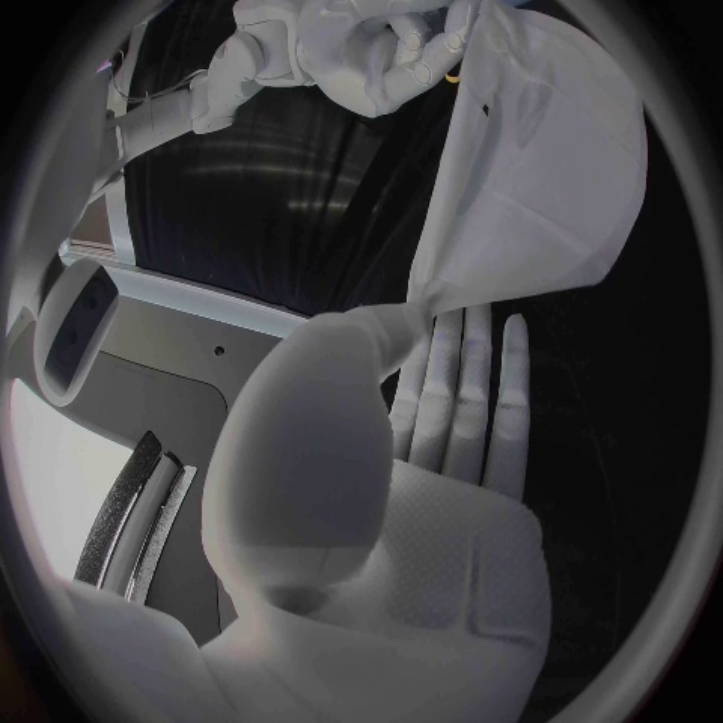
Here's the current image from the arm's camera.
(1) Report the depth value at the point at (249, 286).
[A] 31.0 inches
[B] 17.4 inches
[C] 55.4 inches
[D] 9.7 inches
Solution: C
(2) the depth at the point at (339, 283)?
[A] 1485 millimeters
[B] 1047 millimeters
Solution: A
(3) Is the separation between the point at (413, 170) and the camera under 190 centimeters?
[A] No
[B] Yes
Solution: B
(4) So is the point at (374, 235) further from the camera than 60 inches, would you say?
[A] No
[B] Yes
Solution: A
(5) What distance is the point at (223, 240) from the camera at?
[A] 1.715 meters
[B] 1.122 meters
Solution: B
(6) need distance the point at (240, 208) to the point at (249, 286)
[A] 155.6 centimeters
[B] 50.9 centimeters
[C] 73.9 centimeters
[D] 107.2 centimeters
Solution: B
